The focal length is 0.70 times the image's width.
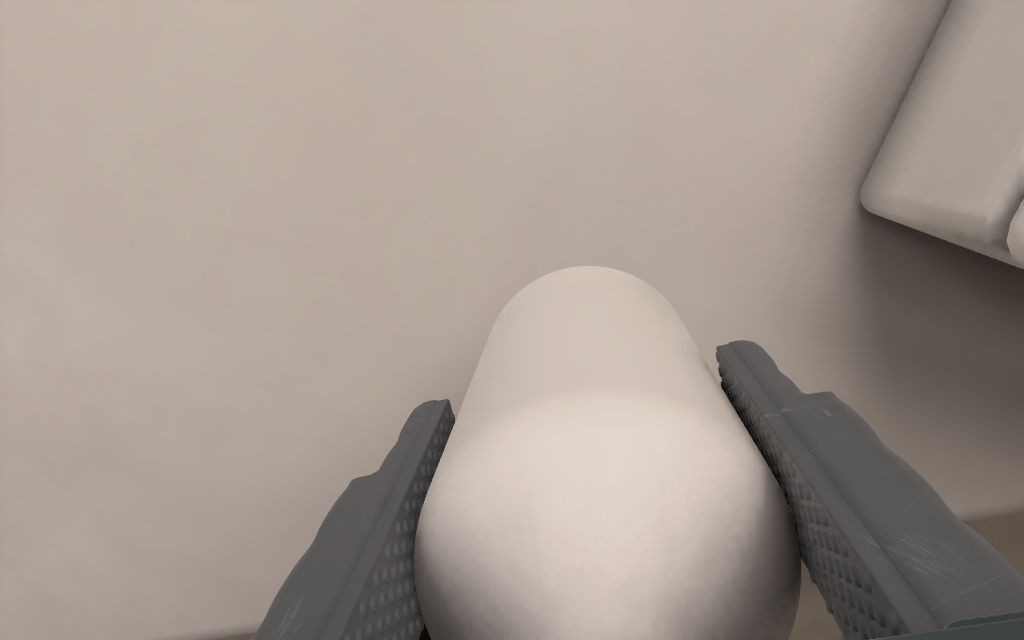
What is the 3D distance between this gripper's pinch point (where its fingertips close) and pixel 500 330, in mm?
37

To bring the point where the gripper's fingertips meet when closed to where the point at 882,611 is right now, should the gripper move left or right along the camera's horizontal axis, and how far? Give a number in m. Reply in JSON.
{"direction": "right", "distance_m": 0.026}

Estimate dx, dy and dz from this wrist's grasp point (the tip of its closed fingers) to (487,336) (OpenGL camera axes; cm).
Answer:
(-3.5, 1.7, -18.6)

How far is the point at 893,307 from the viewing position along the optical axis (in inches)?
14.60

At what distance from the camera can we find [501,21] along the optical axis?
0.352 m

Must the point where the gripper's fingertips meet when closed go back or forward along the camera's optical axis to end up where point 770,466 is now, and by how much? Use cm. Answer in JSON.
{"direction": "back", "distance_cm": 5.7}

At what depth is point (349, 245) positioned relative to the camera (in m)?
0.385

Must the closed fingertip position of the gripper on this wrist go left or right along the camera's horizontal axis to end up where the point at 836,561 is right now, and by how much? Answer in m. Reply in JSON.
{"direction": "right", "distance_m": 0.028}

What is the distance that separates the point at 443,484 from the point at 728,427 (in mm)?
54

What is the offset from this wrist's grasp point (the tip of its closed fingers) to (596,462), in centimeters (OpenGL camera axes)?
(-0.7, 0.2, 8.2)

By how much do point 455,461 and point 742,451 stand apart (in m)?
0.053

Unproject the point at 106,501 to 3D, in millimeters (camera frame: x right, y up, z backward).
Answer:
(-242, -108, -435)

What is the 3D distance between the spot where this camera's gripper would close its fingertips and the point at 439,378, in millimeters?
203

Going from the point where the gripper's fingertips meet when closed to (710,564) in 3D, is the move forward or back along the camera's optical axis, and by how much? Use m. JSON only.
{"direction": "back", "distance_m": 0.089}

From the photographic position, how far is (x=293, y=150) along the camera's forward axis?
0.375 m

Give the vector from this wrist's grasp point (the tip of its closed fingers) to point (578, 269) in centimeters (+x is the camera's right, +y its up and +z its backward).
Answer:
(0.2, 4.3, -4.9)

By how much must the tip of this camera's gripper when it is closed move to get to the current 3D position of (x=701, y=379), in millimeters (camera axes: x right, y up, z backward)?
(21, 13, 44)

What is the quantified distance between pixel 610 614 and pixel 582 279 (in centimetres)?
14.1

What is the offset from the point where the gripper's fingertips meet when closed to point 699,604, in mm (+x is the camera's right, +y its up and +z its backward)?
(8, -18, 93)

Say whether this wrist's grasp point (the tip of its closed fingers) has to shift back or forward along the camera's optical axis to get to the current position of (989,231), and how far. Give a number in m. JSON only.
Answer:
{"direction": "forward", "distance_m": 0.042}
